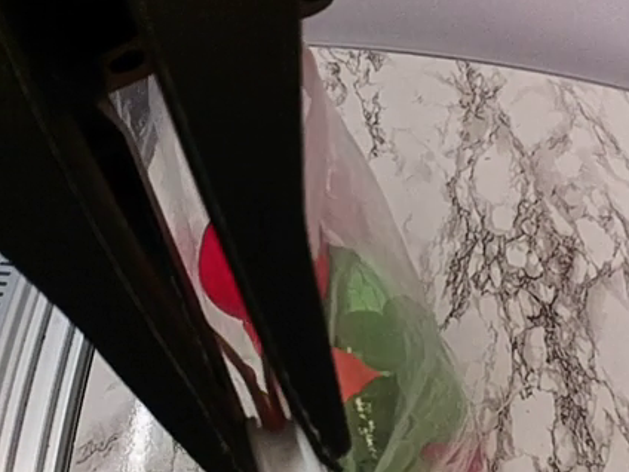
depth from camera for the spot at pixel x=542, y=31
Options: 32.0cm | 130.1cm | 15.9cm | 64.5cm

64.5cm

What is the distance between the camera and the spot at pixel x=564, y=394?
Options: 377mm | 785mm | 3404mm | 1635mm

377mm

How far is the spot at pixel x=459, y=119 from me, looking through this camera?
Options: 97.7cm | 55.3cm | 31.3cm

55.3cm

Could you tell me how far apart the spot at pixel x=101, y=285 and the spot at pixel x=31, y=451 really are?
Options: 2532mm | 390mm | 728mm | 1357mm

390mm

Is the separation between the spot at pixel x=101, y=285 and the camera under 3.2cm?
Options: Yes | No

No

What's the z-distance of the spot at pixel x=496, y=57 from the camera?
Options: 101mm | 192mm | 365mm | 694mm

694mm

